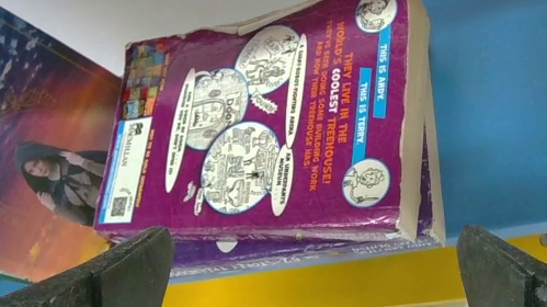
Q1. My fingers vs the purple book @ column 266, row 150: how far apart, left to right in metres?
A1. 0.026 m to the left, more or less.

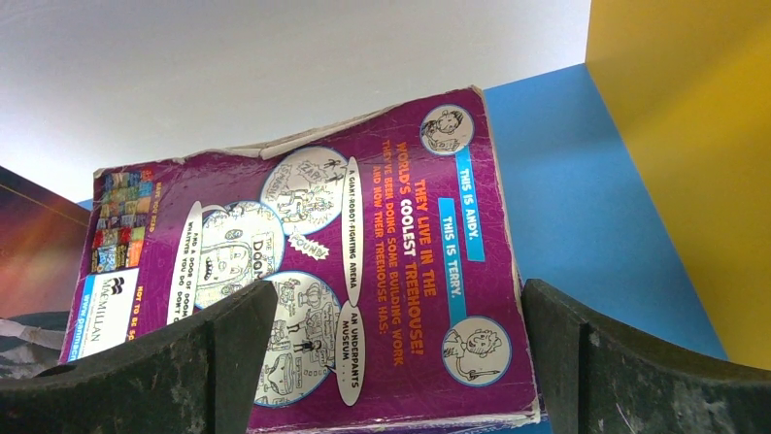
Q2. My fingers vs the purple book @ column 350, row 213: how far apart, left to right in metres?
A2. 0.019 m to the left, more or less.

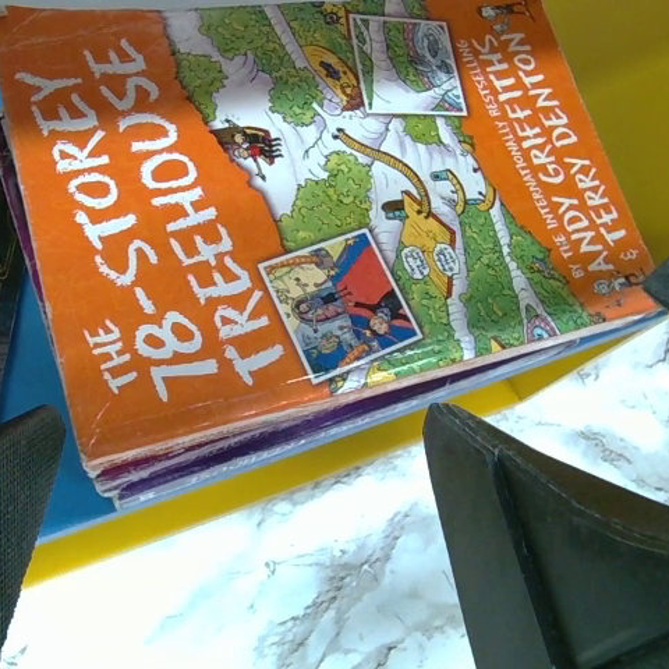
Q3. My fingers vs the orange book: how far apart, left to right in metres?
A3. 0.024 m to the right, more or less.

